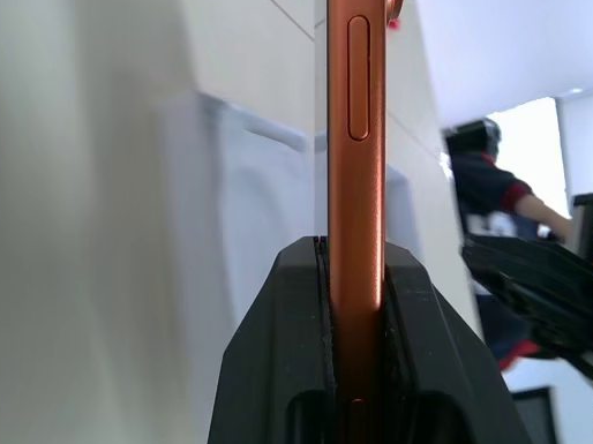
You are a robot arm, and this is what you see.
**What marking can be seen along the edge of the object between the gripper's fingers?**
There is a long, rounded raised strip, like a side button, set into its smooth coppery edge.

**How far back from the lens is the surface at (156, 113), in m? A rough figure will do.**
Approx. 0.19 m.

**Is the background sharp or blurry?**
Blurry

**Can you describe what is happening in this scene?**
A gripper with dark fingers is holding a thin, copper-edged object that looks like a phone seen edge-on. Behind it are a pale surface and a whitish box-like object. Someone in dark clothing with red trim is off to the right, near a bright area.

